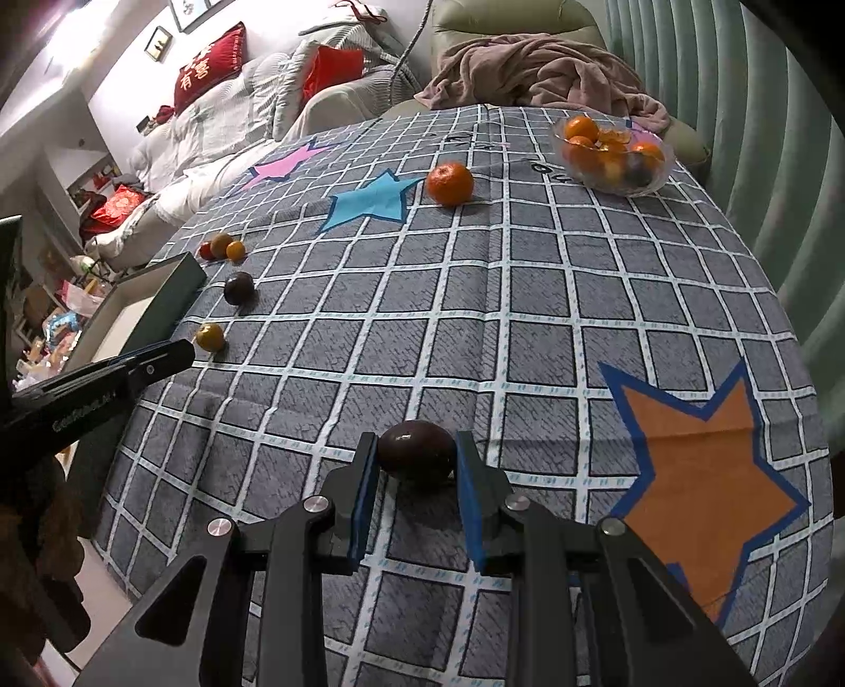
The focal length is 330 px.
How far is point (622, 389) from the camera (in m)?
0.130
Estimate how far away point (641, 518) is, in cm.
9.6
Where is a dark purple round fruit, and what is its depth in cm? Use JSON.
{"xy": [418, 452], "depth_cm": 10.5}
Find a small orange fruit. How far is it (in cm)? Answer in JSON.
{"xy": [450, 182], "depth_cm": 22.6}
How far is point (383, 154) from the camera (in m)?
0.366
